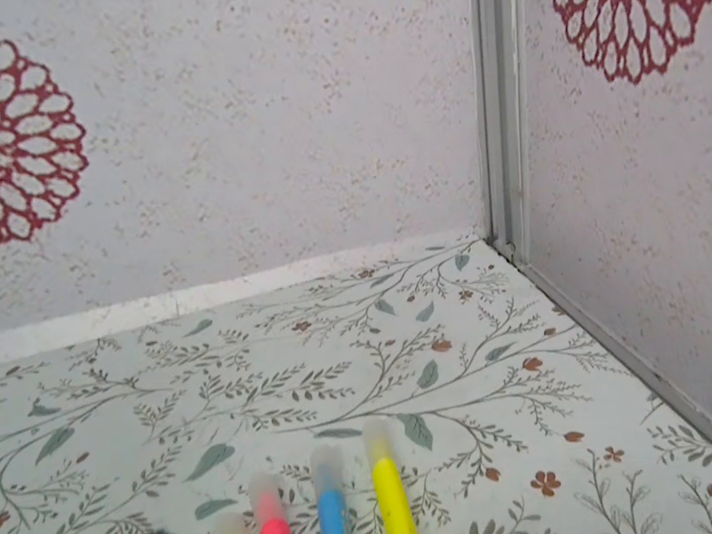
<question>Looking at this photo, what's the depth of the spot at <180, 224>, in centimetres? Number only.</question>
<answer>60.2</answer>
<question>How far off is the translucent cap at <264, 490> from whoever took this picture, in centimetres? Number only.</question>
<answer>36.2</answer>
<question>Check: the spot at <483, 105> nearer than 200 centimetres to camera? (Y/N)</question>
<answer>Y</answer>
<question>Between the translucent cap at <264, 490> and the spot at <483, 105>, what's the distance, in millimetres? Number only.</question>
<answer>414</answer>
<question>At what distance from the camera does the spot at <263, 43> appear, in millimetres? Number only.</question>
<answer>554</answer>
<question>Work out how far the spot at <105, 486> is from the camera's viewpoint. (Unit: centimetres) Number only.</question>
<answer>40.9</answer>
